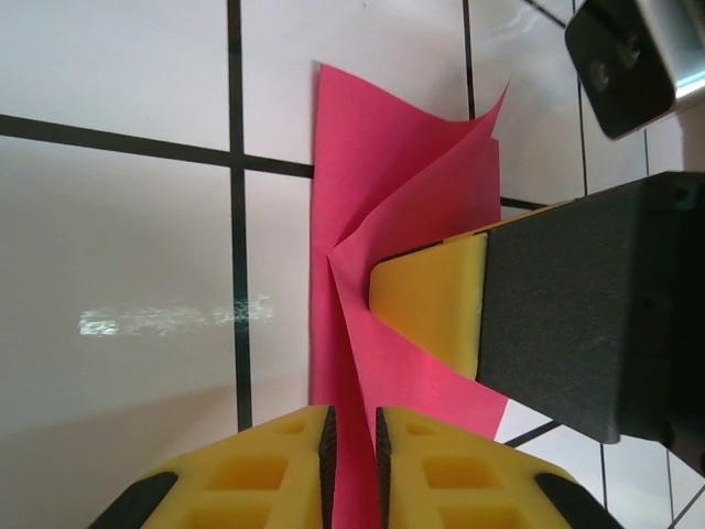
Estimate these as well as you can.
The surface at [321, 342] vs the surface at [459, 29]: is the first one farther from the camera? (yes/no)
no
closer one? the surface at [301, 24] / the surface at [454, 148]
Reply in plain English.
The surface at [301, 24] is closest.
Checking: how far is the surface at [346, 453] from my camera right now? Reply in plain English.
I'd say 126mm.
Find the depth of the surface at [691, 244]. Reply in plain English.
The camera is 95mm from the surface at [691, 244].
